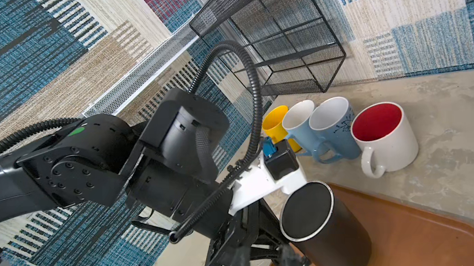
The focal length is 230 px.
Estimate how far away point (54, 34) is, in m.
0.595
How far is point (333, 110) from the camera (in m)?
0.473
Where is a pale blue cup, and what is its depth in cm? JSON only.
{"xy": [294, 134], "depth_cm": 49.4}
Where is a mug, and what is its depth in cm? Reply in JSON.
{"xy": [386, 155], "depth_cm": 36.9}
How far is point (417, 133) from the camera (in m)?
0.416
